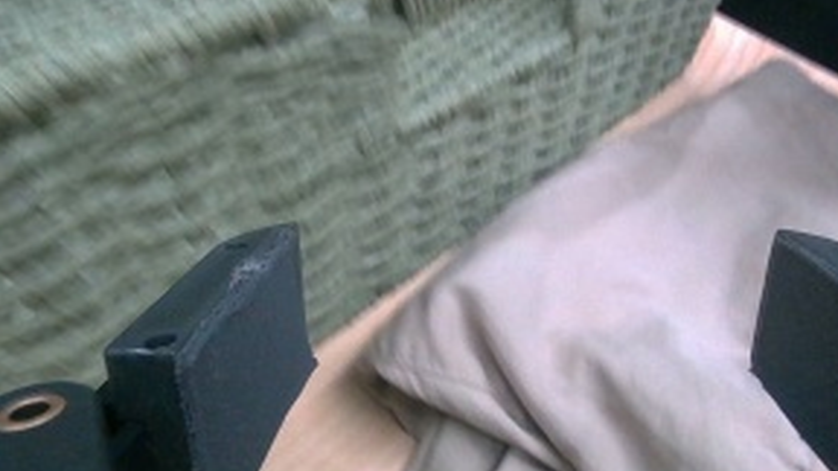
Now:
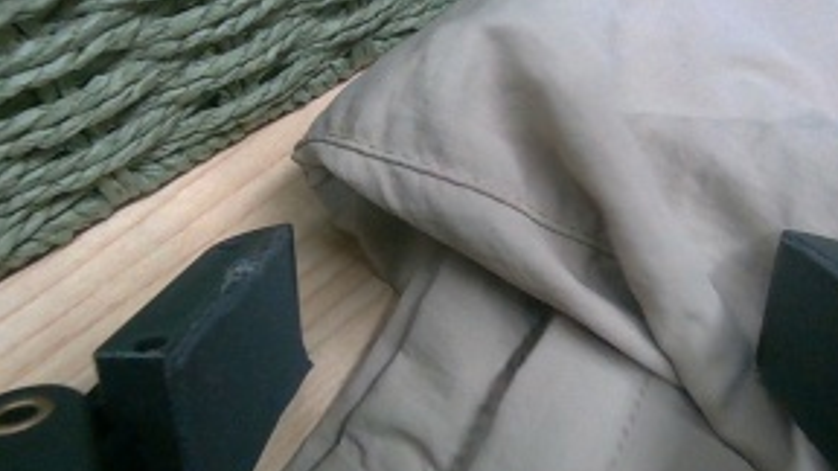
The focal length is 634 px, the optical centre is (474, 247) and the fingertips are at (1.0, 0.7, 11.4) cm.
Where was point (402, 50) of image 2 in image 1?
[415, 306]
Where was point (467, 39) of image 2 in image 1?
[448, 295]
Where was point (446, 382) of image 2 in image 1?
out of view
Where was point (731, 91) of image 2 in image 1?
[611, 305]
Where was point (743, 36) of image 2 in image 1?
[619, 268]
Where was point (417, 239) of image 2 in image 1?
[430, 411]
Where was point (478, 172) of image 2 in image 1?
[462, 373]
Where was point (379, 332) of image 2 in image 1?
[409, 466]
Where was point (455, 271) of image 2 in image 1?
[452, 428]
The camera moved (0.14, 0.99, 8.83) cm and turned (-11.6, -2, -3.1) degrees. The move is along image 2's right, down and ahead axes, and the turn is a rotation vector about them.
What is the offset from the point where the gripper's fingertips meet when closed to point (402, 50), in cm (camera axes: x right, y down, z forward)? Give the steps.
In image 1: (415, 306)
Lens distortion: small
Without the rotation = (415, 306) rotated by (11.6, 2, 3.1) degrees = (438, 175)
Shift in y = 175 − 50 = 125 px
Pixels from centre = 175 − 247 = -72 px
Depth = (focal length × move down − pixels from centre × move ahead) / shift = (634 × 0.99 − (-72) × 8.83) / 125 = (627.66 − (-635.76)) / 125 = 1263.42 / 125 = 10.1 cm
Right of the camera = (x − centre x) × depth / focal length = (402 − 474) × 10.1 / 634 = -1.1 cm
Down from the camera = (y − centre y) × depth / focal length = (50 − 247) × 10.1 / 634 = -3.1 cm
From the fingertips = (right, down, depth) − fingertips = (-1.1, -3.1, 10.1) − (1.0, 0.7, 11.4) = (-2.1, -3.8, -1.3) cm
Between the fingers? no
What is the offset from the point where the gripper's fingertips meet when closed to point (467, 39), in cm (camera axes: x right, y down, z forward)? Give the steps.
In image 1: (448, 295)
Lens distortion: small
Without the rotation = (448, 295) rotated by (11.6, 2, 3.1) degrees = (471, 165)
Shift in y = 165 − 39 = 126 px
Pixels from centre = 165 − 247 = -82 px
Depth = (focal length × move down − pixels from centre × move ahead) / shift = (634 × 0.99 − (-82) × 8.83) / 126 = (627.66 − (-724.06)) / 126 = 1351.72 / 126 = 10.7 cm
Right of the camera = (x − centre x) × depth / focal length = (467 − 474) × 10.7 / 634 = -0.1 cm
Down from the camera = (y − centre y) × depth / focal length = (39 − 247) × 10.7 / 634 = -3.5 cm
From the fingertips = (right, down, depth) − fingertips = (-0.1, -3.5, 10.7) − (1.0, 0.7, 11.4) = (-1.1, -4.2, -0.7) cm
Between the fingers? no
